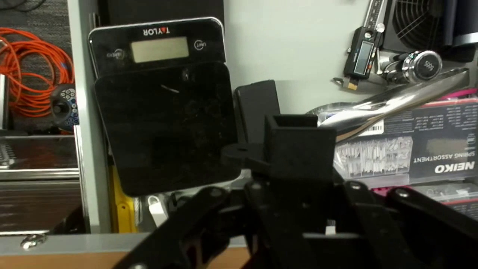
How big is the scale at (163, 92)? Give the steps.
True span ~ 19.7 cm
Edges: (154, 22), (176, 190)
Span in pixels = sqrt((176 - 154)**2 + (190 - 22)**2) = 169 px
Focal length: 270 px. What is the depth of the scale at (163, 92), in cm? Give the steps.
Distance from the camera = focal length * true span / span in pixels = 270 * 19.7 / 169 = 31.5 cm
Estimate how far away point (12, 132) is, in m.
1.023
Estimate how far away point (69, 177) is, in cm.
46.5
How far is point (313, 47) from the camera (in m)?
0.357
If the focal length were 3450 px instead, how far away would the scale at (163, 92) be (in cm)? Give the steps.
Distance from the camera = focal length * true span / span in pixels = 3450 * 19.7 / 169 = 402.2 cm
